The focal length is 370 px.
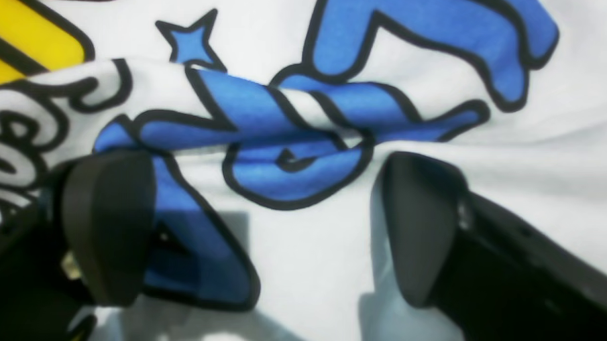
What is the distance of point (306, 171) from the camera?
0.423 feet

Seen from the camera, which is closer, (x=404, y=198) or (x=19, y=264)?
(x=19, y=264)

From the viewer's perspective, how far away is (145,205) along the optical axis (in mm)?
126

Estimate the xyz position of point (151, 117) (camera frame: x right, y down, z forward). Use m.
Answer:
(-0.047, -0.016, 0.113)

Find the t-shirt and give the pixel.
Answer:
(595, 122)

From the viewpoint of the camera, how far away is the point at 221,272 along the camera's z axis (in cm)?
14.1

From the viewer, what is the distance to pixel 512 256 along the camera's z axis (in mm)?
89

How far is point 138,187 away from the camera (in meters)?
0.122

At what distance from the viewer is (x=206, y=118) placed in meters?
0.114

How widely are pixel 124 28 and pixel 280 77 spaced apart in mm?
52

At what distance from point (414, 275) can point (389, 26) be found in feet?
0.267

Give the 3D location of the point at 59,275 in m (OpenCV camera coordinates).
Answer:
(-0.070, 0.030, 0.100)

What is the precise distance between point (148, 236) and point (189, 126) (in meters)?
0.045

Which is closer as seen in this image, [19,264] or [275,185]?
[19,264]

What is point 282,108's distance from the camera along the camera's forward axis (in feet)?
0.377

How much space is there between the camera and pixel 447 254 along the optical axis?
0.106m

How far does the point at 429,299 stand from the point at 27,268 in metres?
0.114

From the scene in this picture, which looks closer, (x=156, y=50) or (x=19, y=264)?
(x=19, y=264)
